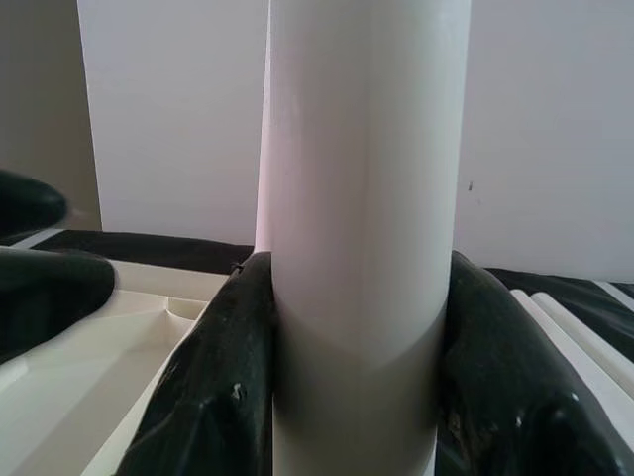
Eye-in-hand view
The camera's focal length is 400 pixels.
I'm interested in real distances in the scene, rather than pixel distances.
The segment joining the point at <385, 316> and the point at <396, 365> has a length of 0.9 cm.
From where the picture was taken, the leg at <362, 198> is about 6.0 cm away.
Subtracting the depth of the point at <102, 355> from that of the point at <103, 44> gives 21.1 cm.
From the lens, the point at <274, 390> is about 7.5 cm away.
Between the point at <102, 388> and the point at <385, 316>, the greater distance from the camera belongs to the point at <102, 388>.
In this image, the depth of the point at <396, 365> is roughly 6.5 cm.
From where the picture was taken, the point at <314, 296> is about 6.5 cm away.
